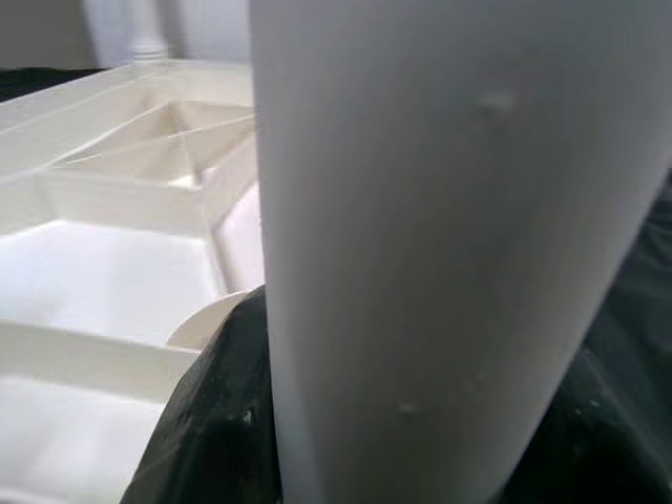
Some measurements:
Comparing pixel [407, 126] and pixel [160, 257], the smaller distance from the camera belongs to pixel [407, 126].
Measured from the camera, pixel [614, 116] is 48mm away.
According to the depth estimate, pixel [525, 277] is 54mm from the camera.
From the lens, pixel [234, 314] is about 69mm away.
